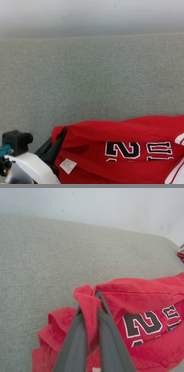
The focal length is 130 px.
<question>Find how much deeper point <75, 268> is than point <44, 309> in this image.</question>
<answer>64 mm</answer>
<question>What is the distance between the camera and point <41, 311>?</question>
<answer>162 mm</answer>
<question>Assess if point <103, 261> is at a larger distance from the camera than point <158, 295>.</question>
<answer>yes</answer>
<question>From where this photo was taken, how far away is point <94, 224>?</question>
<answer>687 mm</answer>
<question>What's the distance from my viewpoint to point <159, 228>?</question>
<answer>926 mm</answer>
<question>Compute the norm of the vector from point <44, 309> to point <75, 268>.</question>
<answer>93 mm</answer>
